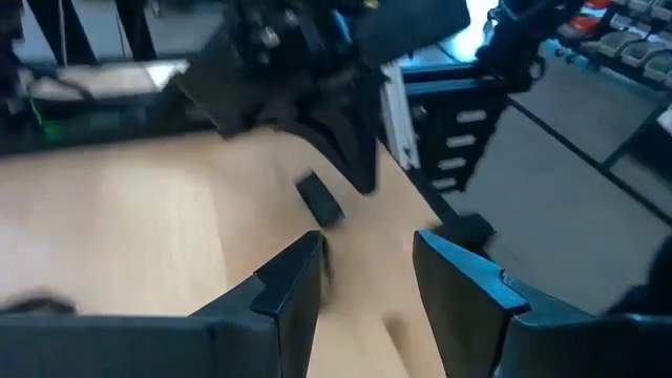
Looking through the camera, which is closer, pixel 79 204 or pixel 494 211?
pixel 79 204

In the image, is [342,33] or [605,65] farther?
[605,65]

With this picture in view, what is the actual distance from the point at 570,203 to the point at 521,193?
0.23 m

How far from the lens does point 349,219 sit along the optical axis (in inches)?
11.68

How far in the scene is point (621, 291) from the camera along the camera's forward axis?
48.88 inches

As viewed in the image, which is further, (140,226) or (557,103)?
(557,103)

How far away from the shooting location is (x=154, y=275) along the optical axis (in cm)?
24.2

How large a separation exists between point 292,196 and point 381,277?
11.0 centimetres

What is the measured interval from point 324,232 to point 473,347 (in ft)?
0.71

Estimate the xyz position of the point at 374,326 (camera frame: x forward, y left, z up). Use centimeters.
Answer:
(23.0, -2.4, -9.0)

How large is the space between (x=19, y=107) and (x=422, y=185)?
387 mm

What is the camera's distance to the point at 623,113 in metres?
2.26

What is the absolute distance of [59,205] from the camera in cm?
28.0

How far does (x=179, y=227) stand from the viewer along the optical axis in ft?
0.90

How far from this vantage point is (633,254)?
54.03 inches

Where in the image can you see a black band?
(318, 200)

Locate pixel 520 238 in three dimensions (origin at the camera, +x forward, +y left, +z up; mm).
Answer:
(1389, -745, -190)

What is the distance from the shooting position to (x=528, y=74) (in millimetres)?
479
